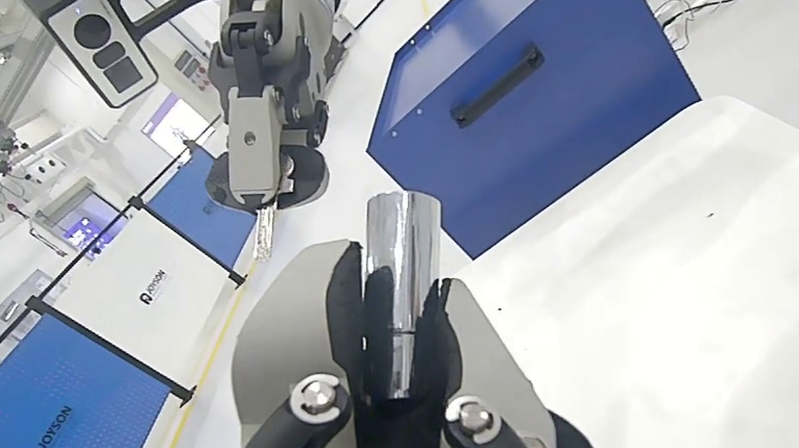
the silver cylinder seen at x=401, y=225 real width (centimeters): 1.6
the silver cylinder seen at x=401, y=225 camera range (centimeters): 12.7
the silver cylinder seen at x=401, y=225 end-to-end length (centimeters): 5.2
